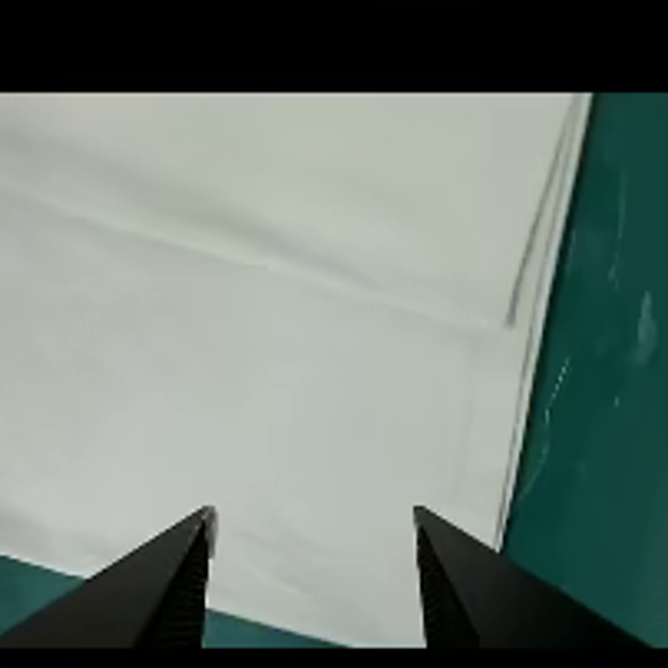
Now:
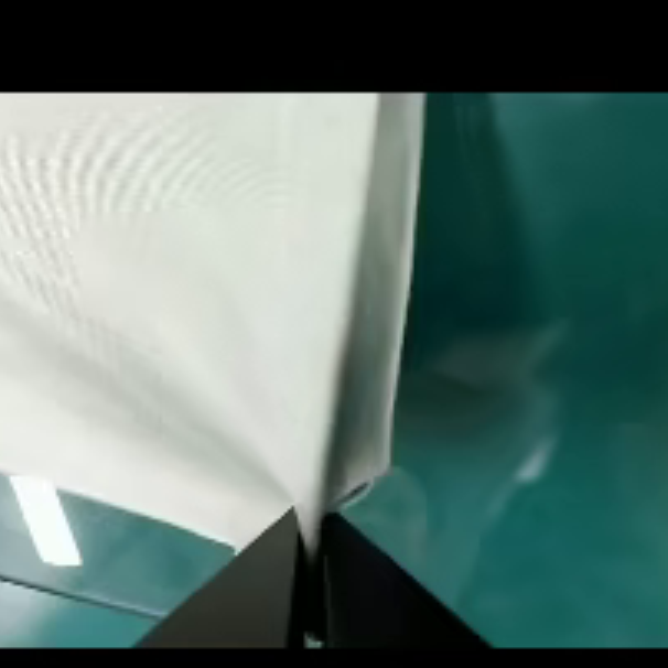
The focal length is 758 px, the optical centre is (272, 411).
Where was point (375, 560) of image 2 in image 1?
on the gripper
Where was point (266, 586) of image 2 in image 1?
on the gripper
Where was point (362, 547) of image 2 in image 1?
on the gripper
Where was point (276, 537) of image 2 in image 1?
on the gripper
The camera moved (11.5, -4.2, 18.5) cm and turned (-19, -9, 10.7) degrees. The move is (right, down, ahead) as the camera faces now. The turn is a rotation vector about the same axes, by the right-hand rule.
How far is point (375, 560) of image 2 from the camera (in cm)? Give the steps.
Match in image 1: it moves with the camera, so can't triangulate
Depth by eye ≈ 13.4 cm
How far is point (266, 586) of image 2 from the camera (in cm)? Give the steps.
Match in image 1: it moves with the camera, so can't triangulate
Depth by eye ≈ 12.4 cm
